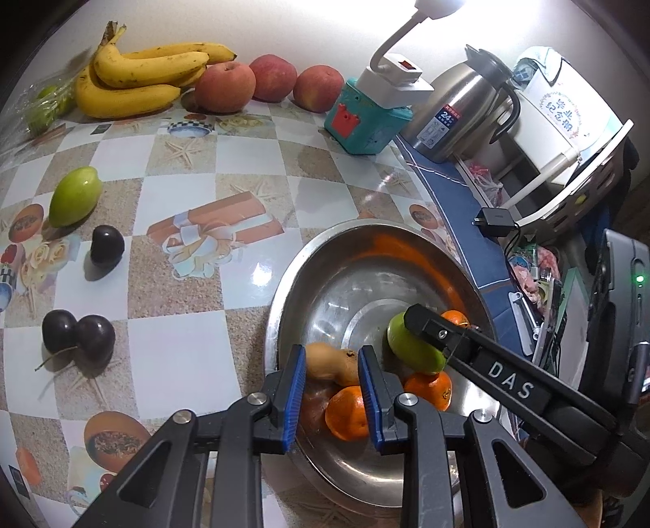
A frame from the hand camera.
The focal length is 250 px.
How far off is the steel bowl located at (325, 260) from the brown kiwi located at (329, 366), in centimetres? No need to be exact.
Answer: 7 centimetres
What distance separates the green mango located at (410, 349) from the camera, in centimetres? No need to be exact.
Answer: 16 centimetres
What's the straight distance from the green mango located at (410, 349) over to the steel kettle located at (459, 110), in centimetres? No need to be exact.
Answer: 44 centimetres
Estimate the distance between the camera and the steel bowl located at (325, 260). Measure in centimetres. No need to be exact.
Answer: 17 centimetres
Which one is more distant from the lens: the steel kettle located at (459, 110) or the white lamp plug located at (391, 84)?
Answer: The steel kettle
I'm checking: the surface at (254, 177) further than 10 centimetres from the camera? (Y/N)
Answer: Y
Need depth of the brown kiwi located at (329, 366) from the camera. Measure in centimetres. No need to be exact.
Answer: 14 centimetres
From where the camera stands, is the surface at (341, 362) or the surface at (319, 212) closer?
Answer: The surface at (341, 362)
